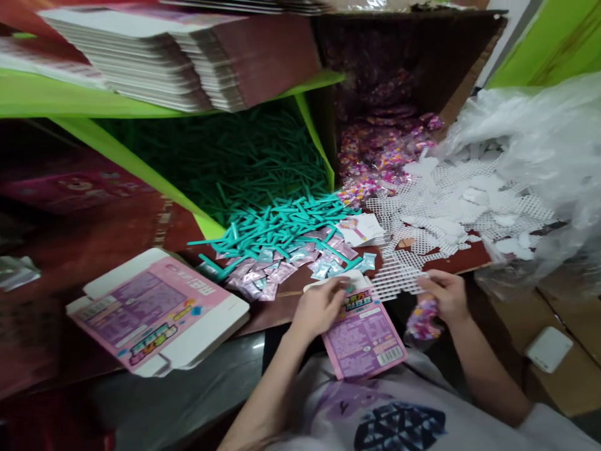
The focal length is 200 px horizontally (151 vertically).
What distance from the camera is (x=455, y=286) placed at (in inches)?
9.36

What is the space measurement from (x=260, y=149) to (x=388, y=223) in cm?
48.3

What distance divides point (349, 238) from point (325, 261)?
0.313 feet

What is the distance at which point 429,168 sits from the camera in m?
0.443

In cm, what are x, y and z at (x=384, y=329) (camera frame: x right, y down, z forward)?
(15.6, 26.1, 34.9)

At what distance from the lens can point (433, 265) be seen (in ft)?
1.326

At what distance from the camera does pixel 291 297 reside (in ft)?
1.521

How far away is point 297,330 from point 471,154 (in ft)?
2.307

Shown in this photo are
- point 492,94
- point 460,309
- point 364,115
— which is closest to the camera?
point 460,309

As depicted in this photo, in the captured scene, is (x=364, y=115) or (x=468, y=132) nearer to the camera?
(x=468, y=132)

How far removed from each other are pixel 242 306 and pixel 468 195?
602 millimetres

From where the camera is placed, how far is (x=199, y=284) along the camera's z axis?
474 mm

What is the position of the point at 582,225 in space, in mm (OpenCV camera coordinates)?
(525, 2, 230)

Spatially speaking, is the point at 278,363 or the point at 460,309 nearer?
the point at 460,309

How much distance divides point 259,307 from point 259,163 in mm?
517

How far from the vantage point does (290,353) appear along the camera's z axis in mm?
304

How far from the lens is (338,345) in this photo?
357 mm

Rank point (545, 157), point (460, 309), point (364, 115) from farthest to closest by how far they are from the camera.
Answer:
point (364, 115), point (545, 157), point (460, 309)

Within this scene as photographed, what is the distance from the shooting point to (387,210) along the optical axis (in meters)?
0.499

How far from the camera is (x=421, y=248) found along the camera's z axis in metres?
0.431

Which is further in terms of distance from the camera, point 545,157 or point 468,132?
point 468,132

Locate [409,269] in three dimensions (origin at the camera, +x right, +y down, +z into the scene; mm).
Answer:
(162, 90, 269)

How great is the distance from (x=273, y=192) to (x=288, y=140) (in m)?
0.220
